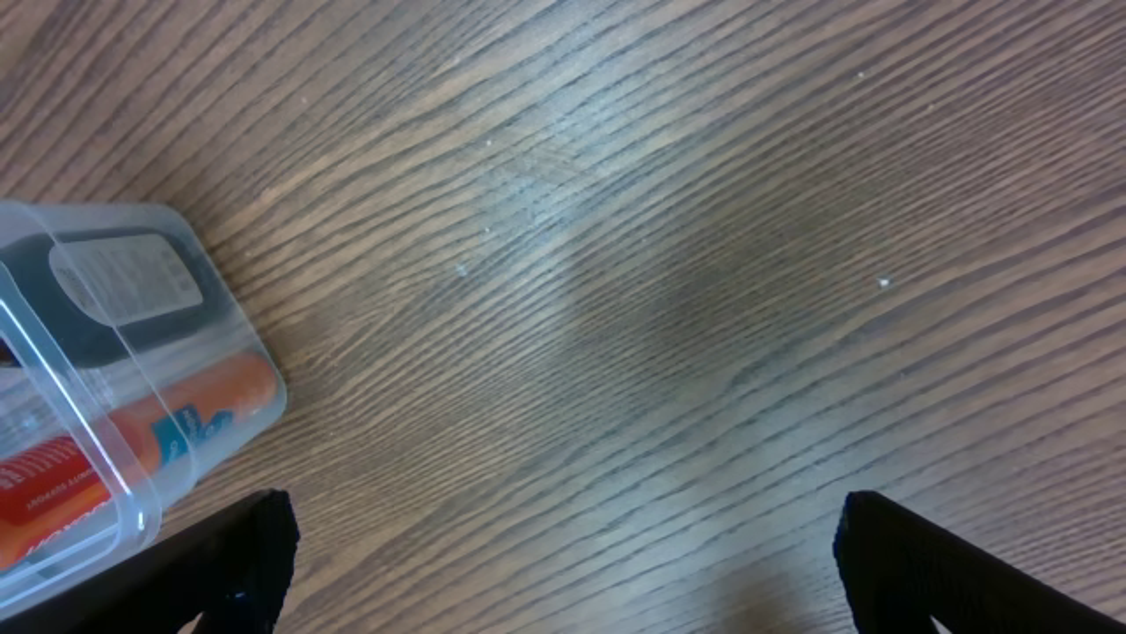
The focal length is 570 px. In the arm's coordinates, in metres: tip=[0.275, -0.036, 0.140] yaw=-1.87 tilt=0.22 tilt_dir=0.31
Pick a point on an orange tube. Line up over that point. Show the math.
Orange tube: at (53, 490)
Going straight down, the gripper lands at: (605, 310)
Gap right in the image ≈ -0.155 m
Gap up in the image ≈ -0.034 m
Image right, in the arm's axes = (cos(yaw), sin(yaw)) = (cos(-1.87), sin(-1.87)) = (-0.295, -0.956)
Image up, in the arm's axes = (-sin(yaw), cos(yaw)) = (0.956, -0.295)
Move = gap right × image right + gap up × image up = -0.155 × (-0.295, -0.956) + (-0.034) × (0.956, -0.295) = (0.013, 0.158) m
New position = tip + move = (0.275, -0.036) + (0.013, 0.158) = (0.288, 0.122) m
Distance to move = √(0.013² + 0.158²) = 0.159 m
Lined up before moving (within 0.02 m)? 0.159 ≥ 0.02, so no
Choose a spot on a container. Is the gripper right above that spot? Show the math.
Container: at (143, 386)
Going straight down, the gripper lands at: (605, 310)
Gap right in the image ≈ -0.155 m
Gap up in the image ≈ -0.015 m
Image right, in the arm's axes = (cos(yaw), sin(yaw)) = (cos(-1.87), sin(-1.87)) = (-0.295, -0.956)
Image up, in the arm's axes = (-sin(yaw), cos(yaw)) = (0.956, -0.295)
Move = gap right × image right + gap up × image up = -0.155 × (-0.295, -0.956) + (-0.015) × (0.956, -0.295) = (0.031, 0.153) m
New position = tip + move = (0.275, -0.036) + (0.031, 0.153) = (0.306, 0.117) m
Distance to move = √(0.031² + 0.153²) = 0.156 m
Lined up (within 0.02 m)? 0.156 ≥ 0.02, so no
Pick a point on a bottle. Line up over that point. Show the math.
Bottle: at (124, 280)
Going straight down, the gripper lands at: (605, 310)
Gap right in the image ≈ -0.178 m
Gap up in the image ≈ 0.016 m
Image right, in the arm's axes = (cos(yaw), sin(yaw)) = (cos(-1.87), sin(-1.87)) = (-0.295, -0.956)
Image up, in the arm's axes = (-sin(yaw), cos(yaw)) = (0.956, -0.295)
Move = gap right × image right + gap up × image up = -0.178 × (-0.295, -0.956) + 0.016 × (0.956, -0.295) = (0.068, 0.165) m
New position = tip + move = (0.275, -0.036) + (0.068, 0.165) = (0.343, 0.129) m
Distance to move = √(0.068² + 0.165²) = 0.178 m
Lined up before moving (within 0.02 m)? 0.178 ≥ 0.02, so no
